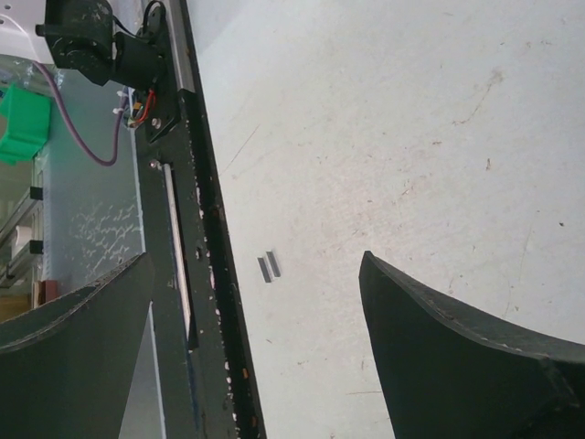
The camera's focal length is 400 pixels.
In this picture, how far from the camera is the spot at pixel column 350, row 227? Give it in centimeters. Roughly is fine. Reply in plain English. The spot at pixel column 350, row 227 appears at a camera distance of 32 centimeters.
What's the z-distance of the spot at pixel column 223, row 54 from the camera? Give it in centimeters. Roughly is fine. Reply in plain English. In this image, the depth of the spot at pixel column 223, row 54 is roughly 45 centimeters.
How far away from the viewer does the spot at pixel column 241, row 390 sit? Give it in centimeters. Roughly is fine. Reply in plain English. The distance between the lens and the spot at pixel column 241, row 390 is 38 centimeters.
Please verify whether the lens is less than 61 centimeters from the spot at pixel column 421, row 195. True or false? true
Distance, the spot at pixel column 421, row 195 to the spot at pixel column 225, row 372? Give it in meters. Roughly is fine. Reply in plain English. The real-world distance between the spot at pixel column 421, row 195 and the spot at pixel column 225, row 372 is approximately 0.25 meters.
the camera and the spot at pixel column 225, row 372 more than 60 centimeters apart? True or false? false
